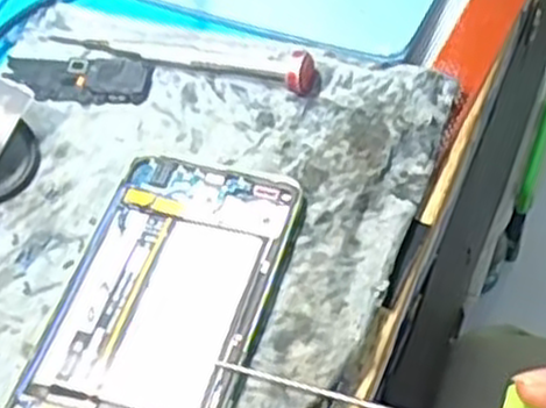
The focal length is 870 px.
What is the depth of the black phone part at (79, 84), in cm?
37.7
